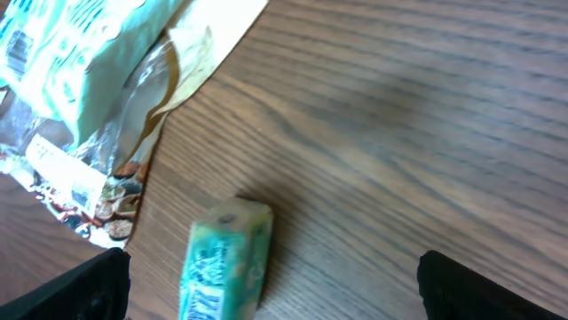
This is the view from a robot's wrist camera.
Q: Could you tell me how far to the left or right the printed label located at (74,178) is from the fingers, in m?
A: Left 0.128 m
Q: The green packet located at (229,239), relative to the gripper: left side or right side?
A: Left
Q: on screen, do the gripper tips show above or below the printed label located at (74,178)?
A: Below
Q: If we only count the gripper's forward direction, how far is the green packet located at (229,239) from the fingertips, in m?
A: 0.025 m
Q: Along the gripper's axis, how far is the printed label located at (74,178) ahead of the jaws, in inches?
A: 3.2 in
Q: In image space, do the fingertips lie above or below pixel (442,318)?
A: Above
